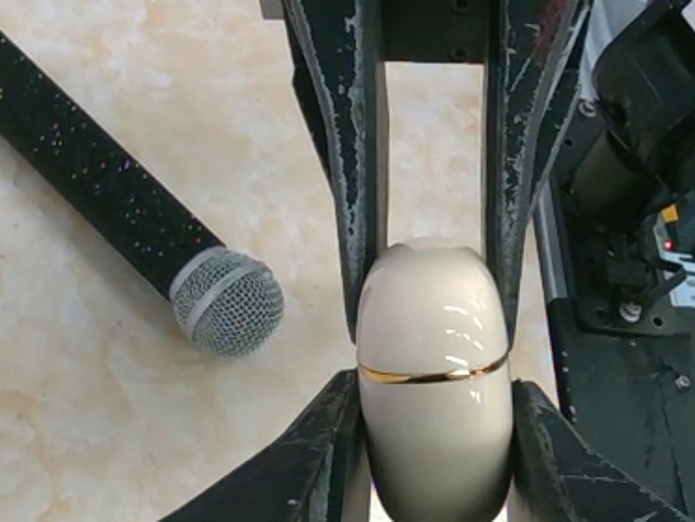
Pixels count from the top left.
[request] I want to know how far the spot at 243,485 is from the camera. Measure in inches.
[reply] The camera is 3.7 inches from the spot at 243,485.
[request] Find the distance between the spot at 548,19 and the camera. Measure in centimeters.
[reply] Roughly 13.9 centimeters from the viewpoint.
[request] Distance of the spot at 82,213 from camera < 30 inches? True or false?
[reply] True
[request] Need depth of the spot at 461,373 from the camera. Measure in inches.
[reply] Roughly 4.3 inches.
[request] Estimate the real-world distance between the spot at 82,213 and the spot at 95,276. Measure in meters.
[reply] Looks like 0.032 meters.
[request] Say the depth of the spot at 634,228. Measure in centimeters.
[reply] Close to 50.4 centimeters.
